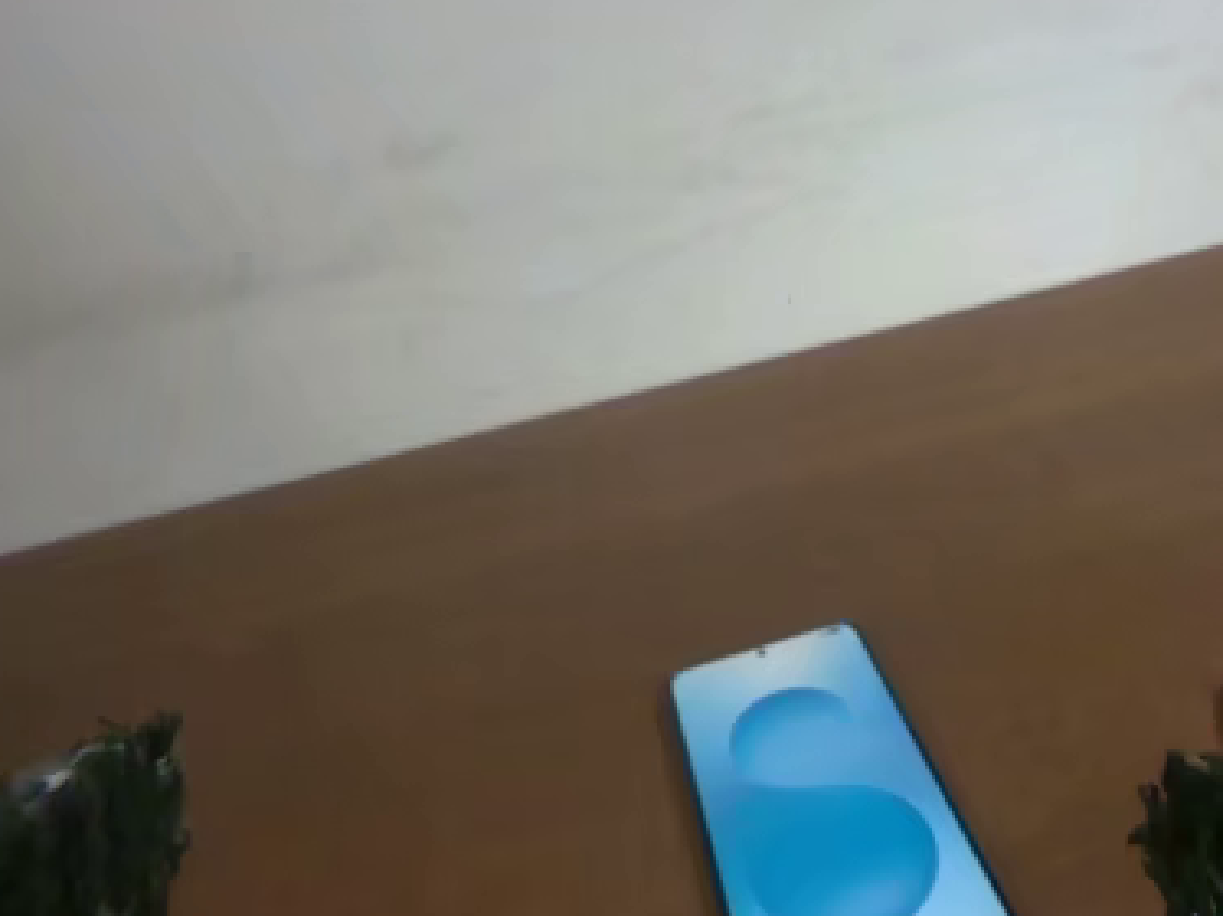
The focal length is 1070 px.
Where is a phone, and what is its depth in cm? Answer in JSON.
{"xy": [868, 911], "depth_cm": 29.5}
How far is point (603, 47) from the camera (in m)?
0.563
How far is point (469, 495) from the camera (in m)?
0.576
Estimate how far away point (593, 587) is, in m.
0.476
